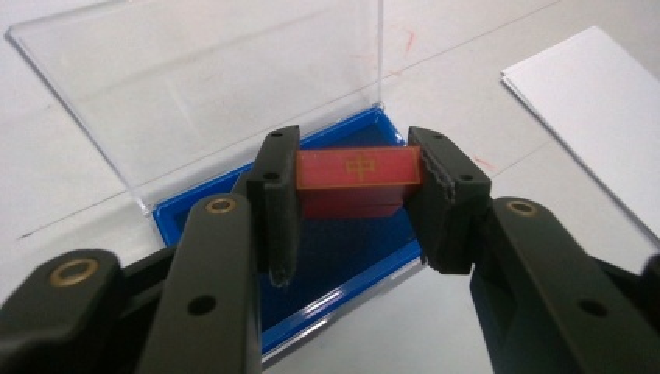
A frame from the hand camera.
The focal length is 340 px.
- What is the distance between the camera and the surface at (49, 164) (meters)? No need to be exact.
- approx. 0.18 m
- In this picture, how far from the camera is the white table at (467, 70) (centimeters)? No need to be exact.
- approx. 23 cm
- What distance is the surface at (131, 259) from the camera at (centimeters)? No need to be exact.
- approx. 16 cm
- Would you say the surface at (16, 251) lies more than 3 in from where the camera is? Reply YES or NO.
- YES
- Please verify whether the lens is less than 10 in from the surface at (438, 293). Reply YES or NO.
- YES
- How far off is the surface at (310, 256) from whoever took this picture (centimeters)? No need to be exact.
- approx. 16 cm
